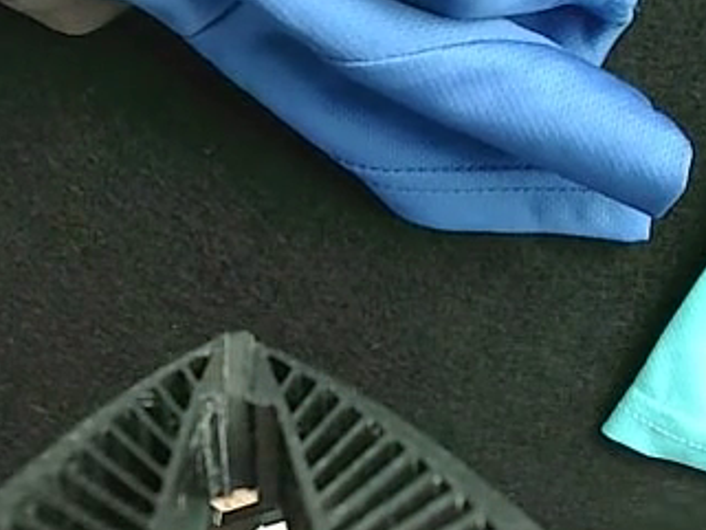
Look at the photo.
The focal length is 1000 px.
Please report the distance between the lens and point (x=546, y=423). (Unit: inches) Leave out the unit.
=> 11.9
is point (x=577, y=308) further away than 30 inches from cam
Write 1 for yes and 0 for no.
=> 0
distance from camera to point (x=663, y=221)? (Unit: inches) Leave out the unit.
=> 11.3
If I'm looking through this camera, how far away is point (x=616, y=436)? (Unit: inches) Leave out the unit.
=> 11.9
Let me know the depth of point (x=546, y=434). (Unit: inches) Leave out the unit.
=> 11.9
Tell me how far into the scene point (x=491, y=469) sits, measured from the camera. (Unit: inches) Leave out the unit.
=> 12.0
Length of the straight line joining point (x=577, y=308) and point (x=546, y=423)? (Unit: inches) Leave out the unit.
=> 1.4
